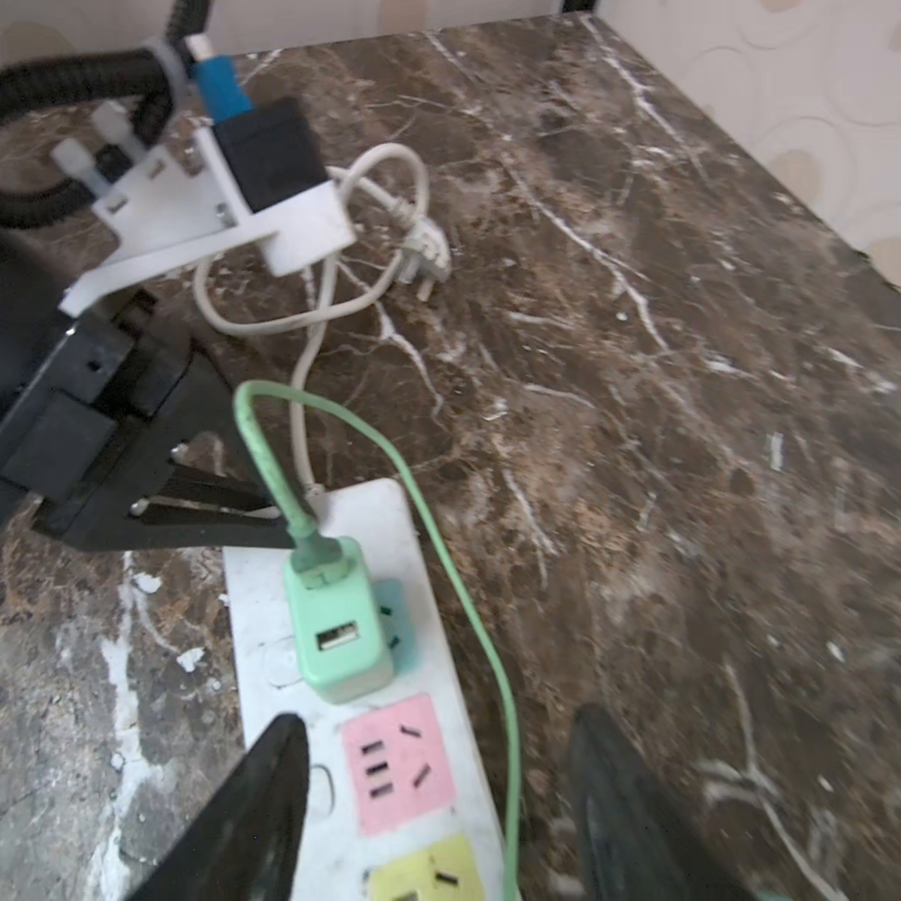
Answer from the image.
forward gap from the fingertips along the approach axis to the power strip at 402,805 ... 4.1 centimetres.
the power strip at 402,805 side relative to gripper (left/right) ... Left.
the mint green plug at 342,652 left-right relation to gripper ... Left.
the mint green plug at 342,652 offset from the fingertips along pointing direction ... 4.5 centimetres.
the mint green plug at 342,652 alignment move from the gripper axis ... Left 2.9 centimetres, down 2.9 centimetres.
